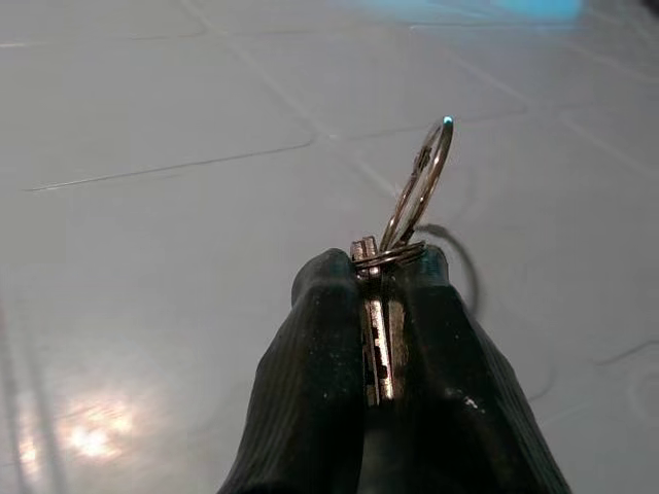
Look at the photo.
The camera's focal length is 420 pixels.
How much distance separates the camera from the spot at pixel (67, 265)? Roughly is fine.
0.11 m

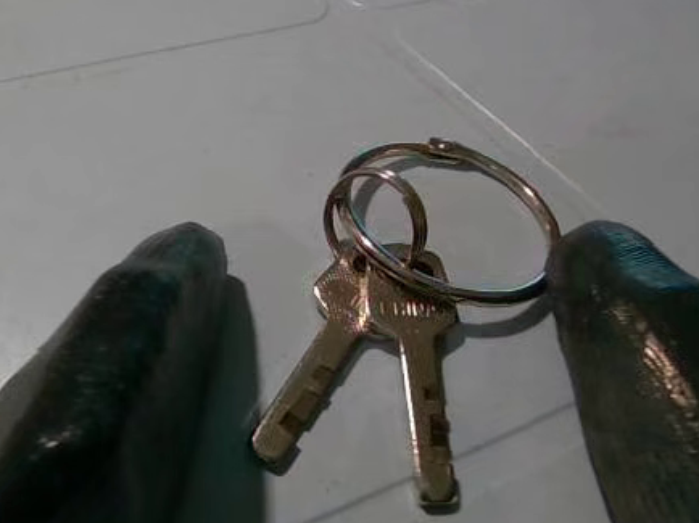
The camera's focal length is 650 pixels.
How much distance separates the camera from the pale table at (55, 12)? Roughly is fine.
0.16 m

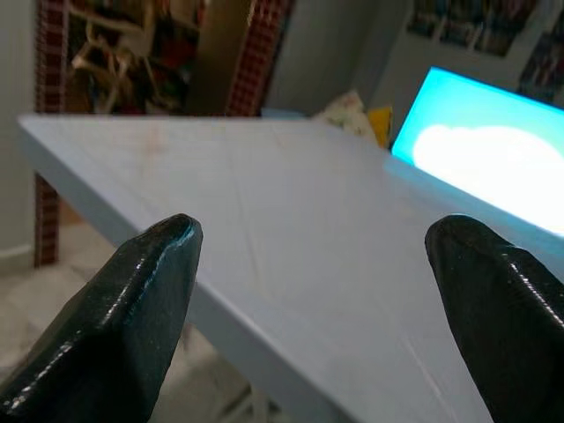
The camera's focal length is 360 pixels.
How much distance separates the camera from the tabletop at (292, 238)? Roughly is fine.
0.36 m

